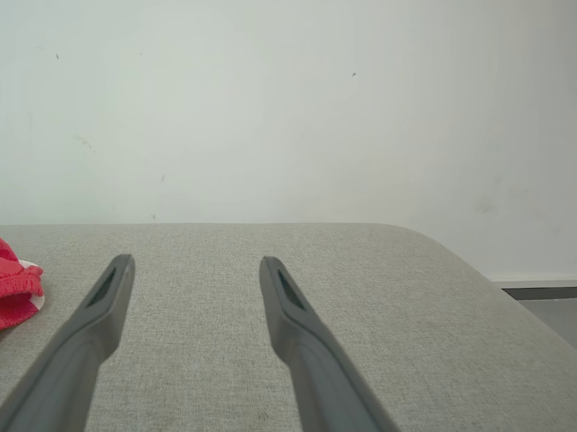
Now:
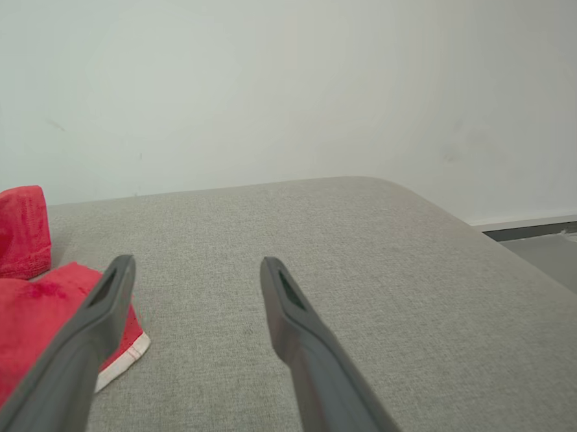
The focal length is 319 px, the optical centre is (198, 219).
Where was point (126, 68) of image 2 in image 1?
[157, 90]
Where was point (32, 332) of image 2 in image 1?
hidden
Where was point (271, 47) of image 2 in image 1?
[306, 81]
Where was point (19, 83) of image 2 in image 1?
[50, 96]
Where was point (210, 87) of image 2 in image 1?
[240, 115]
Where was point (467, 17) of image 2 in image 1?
[516, 66]
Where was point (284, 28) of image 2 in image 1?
[322, 63]
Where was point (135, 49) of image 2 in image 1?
[168, 72]
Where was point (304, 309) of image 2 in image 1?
on the gripper
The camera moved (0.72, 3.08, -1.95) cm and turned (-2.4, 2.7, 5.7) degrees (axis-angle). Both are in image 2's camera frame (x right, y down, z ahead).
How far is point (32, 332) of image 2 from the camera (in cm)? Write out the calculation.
Same point in image 1: hidden, so can't triangulate
Depth: about 19.9 cm
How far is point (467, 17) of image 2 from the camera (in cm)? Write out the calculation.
Same point in image 1: (516, 66)
Lens distortion: too large to triangulate
Depth: about 58.3 cm
